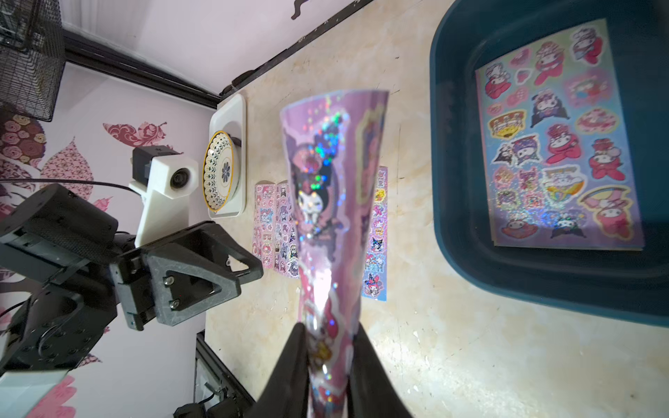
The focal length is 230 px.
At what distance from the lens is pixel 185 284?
210 mm

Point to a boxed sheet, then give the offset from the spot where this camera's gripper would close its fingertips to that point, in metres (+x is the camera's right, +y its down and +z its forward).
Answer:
(553, 145), offset (0.196, -0.095, 0.106)

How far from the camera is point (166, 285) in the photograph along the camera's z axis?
0.654 ft

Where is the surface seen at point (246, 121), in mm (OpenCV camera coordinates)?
(-205, -192, 607)

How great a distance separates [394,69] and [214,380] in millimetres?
829

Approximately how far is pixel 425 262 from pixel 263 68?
1.860ft

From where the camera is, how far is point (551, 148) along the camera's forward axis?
0.664ft

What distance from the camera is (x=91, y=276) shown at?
0.242m

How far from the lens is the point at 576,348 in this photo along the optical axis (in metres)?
0.192

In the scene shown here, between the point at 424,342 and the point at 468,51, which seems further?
the point at 424,342

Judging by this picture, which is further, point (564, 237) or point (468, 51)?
point (468, 51)

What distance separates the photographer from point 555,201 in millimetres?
200

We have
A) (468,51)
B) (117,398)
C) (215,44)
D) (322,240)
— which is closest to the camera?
(322,240)

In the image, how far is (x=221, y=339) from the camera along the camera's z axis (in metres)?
0.655

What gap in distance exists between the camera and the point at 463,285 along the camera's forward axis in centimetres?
24.9

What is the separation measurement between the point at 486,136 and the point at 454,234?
0.340ft

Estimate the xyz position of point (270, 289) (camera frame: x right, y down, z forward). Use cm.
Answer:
(-11.7, 17.6, 49.7)

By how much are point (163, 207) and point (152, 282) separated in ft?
0.204
